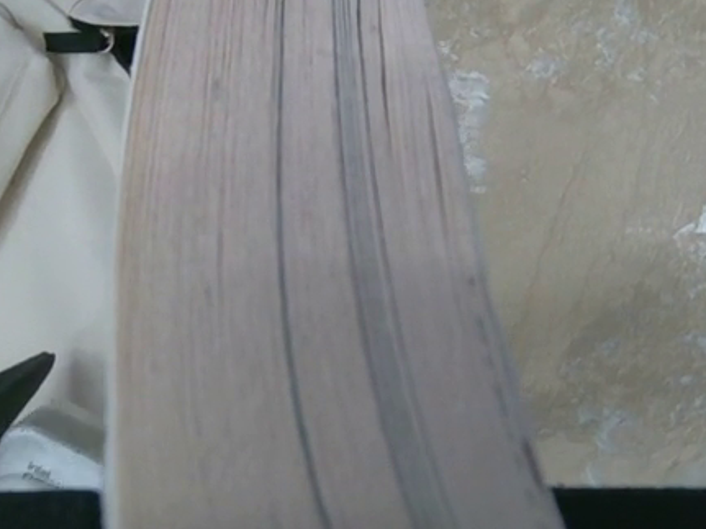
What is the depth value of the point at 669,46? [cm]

30.9 centimetres

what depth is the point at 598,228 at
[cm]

31.9 centimetres

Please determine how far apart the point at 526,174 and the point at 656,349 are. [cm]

9.6 centimetres

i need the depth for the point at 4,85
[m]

0.367 metres

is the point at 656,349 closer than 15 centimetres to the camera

No

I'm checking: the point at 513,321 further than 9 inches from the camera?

Yes

